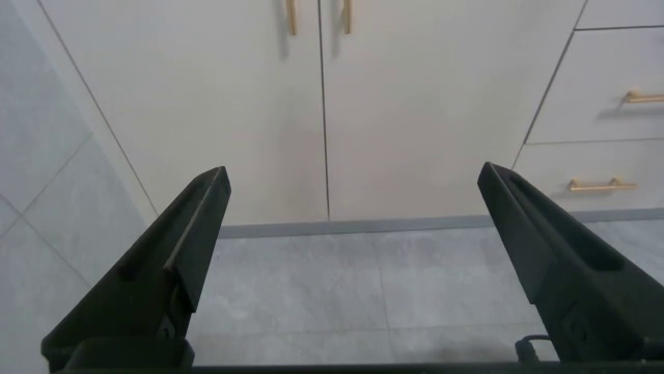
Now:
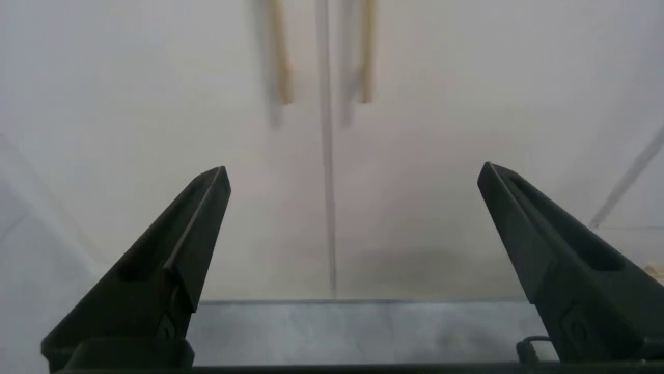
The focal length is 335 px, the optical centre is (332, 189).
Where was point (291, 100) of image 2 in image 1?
[295, 32]
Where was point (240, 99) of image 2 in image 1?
[261, 32]
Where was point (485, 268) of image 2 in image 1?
[447, 188]
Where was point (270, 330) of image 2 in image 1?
[275, 255]
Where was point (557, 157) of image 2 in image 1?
[488, 82]
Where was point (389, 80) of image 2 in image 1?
[363, 18]
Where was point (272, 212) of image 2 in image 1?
[280, 130]
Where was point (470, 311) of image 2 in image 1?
[442, 238]
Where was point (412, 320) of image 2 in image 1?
[393, 245]
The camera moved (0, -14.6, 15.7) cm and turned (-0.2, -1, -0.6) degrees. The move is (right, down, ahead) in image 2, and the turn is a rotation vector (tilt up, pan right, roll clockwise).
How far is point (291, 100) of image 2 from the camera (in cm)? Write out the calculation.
In image 1: (295, 32)
Lens distortion: small
With the camera's turn undone = (295, 32) rotated by (0.2, 1, 0.6) degrees = (303, 30)
Disparity in y = 30 − 100 = -70 px
Pixels from centre = 30 − 189 = -159 px
Depth = (focal length × move down − pixels from centre × move ahead) ÷ disparity = (335 × (-14.6) − (-159) × 15.7) ÷ (-70) = (-4891 − (-2496.3)) ÷ (-70) = -2394.7 ÷ (-70) = 34.2 cm
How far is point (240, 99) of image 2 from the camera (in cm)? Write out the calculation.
In image 1: (261, 32)
Lens distortion: small
With the camera's turn undone = (261, 32) rotated by (0.2, 1, 0.6) degrees = (269, 30)
Disparity in y = 30 − 99 = -69 px
Pixels from centre = 30 − 189 = -159 px
Depth = (focal length × move down − pixels from centre × move ahead) ÷ disparity = (335 × (-14.6) − (-159) × 15.7) ÷ (-69) = (-4891 − (-2496.3)) ÷ (-69) = -2394.7 ÷ (-69) = 34.7 cm
